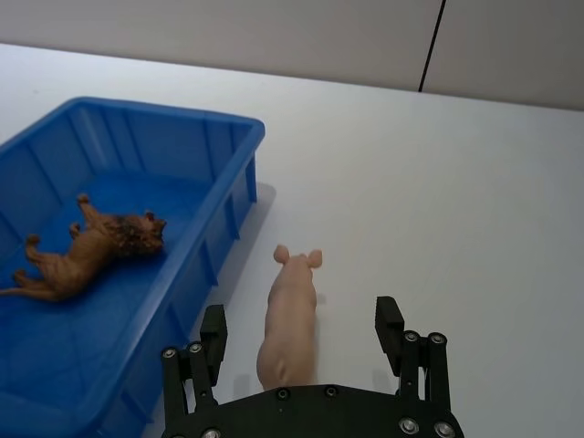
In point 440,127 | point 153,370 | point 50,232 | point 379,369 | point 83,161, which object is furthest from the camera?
point 440,127

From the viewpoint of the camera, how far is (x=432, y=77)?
1.586 ft

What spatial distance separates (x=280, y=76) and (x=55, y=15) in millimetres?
363

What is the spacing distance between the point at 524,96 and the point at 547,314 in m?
0.340

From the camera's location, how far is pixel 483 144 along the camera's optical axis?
40.5 centimetres

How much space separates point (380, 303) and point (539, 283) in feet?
0.592

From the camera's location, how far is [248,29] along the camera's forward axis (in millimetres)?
498

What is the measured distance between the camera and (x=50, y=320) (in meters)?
0.239

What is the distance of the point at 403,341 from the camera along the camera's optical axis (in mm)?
149

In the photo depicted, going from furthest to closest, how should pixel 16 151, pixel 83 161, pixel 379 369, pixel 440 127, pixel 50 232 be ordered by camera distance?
pixel 440 127 → pixel 83 161 → pixel 50 232 → pixel 16 151 → pixel 379 369

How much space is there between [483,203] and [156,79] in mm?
445

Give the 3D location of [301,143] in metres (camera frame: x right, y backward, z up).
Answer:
(0.011, -0.400, 0.084)

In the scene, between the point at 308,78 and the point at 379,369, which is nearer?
the point at 379,369

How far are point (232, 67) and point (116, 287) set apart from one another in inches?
15.72

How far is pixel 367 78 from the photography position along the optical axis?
0.505m

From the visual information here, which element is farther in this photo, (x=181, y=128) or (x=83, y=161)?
(x=83, y=161)

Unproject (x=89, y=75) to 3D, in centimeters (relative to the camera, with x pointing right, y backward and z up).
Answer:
(-28.8, -50.8, 20.6)

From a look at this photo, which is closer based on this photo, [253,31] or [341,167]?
[341,167]

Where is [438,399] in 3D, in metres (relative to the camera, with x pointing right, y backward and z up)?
(0.053, -0.128, -0.065)

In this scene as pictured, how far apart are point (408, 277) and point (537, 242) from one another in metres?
0.126

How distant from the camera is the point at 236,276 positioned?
272mm

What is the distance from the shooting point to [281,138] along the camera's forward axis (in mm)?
407

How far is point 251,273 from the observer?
275 mm
